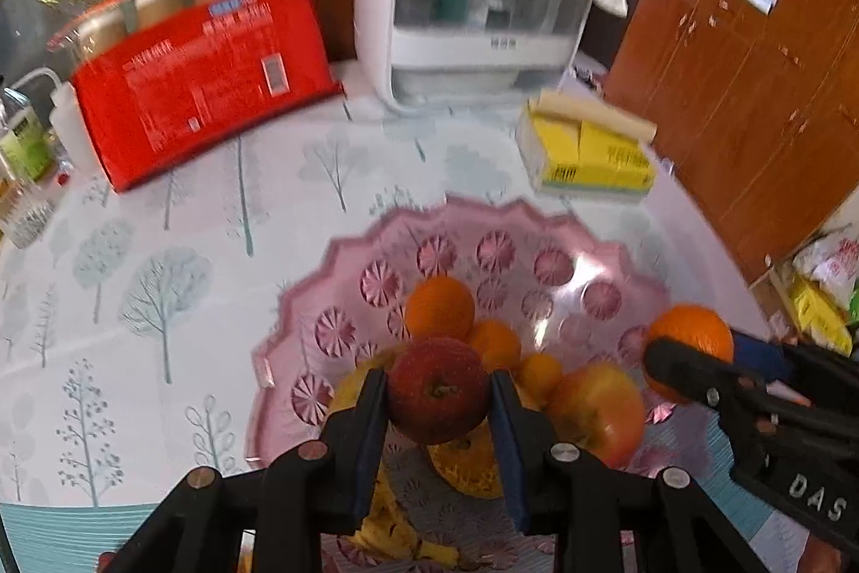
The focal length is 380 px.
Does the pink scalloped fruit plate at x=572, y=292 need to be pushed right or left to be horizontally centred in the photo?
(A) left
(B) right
A
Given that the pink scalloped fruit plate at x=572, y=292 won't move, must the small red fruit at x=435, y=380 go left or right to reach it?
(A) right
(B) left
A
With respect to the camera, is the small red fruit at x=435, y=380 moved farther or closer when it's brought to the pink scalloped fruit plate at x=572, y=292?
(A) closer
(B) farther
B
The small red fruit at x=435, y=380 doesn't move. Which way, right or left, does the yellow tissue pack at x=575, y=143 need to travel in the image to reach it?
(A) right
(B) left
B
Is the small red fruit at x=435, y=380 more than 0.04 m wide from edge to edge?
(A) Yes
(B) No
B
